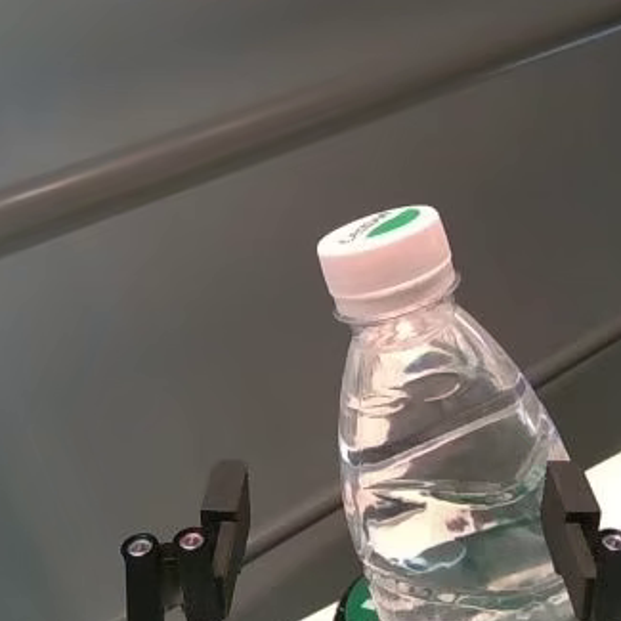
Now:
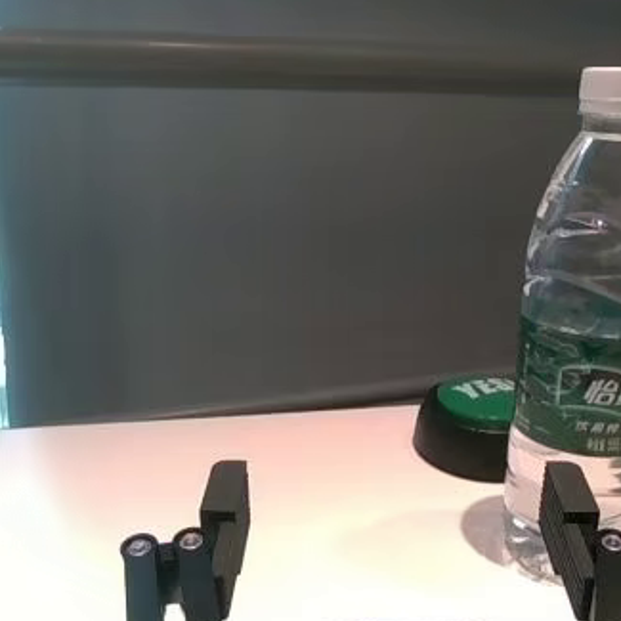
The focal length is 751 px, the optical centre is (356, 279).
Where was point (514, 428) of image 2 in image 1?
out of view
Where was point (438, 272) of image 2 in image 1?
hidden
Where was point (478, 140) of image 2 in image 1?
[345, 168]
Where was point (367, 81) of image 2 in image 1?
[170, 184]
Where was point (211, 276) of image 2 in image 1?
[105, 426]
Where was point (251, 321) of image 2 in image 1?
[170, 455]
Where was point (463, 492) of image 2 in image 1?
out of view
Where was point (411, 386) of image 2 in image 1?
hidden
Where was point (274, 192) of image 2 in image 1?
[140, 310]
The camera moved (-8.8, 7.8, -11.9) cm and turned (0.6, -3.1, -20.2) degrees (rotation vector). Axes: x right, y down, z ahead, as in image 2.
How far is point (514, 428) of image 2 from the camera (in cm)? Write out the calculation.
Match in image 1: out of view, so can't triangulate
Depth by eye ≈ 33.5 cm
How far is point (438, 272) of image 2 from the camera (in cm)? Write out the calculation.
Match in image 1: hidden, so can't triangulate
Depth by eye ≈ 107.7 cm
